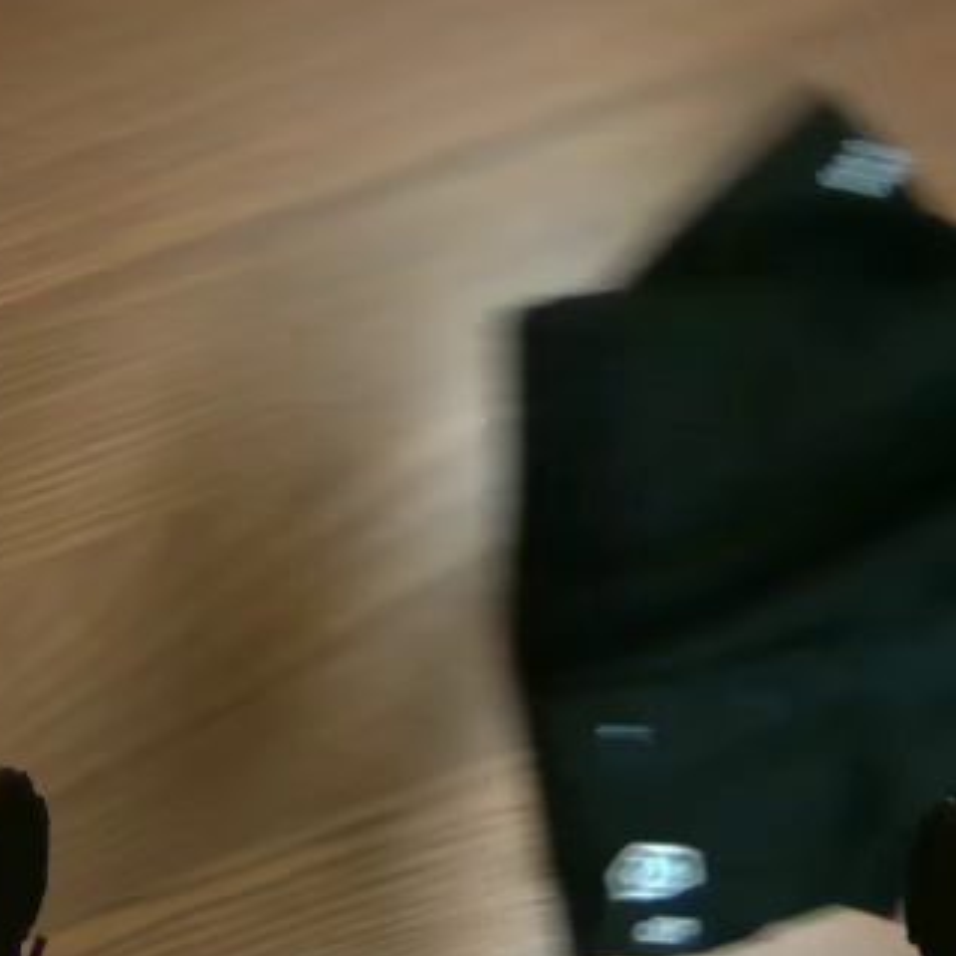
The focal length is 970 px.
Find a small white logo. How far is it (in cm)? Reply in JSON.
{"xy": [870, 168], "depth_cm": 34.4}
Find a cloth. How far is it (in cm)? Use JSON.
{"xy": [849, 542], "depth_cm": 30.6}
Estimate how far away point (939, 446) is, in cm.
30.9
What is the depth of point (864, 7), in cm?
35.6
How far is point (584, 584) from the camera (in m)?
0.31
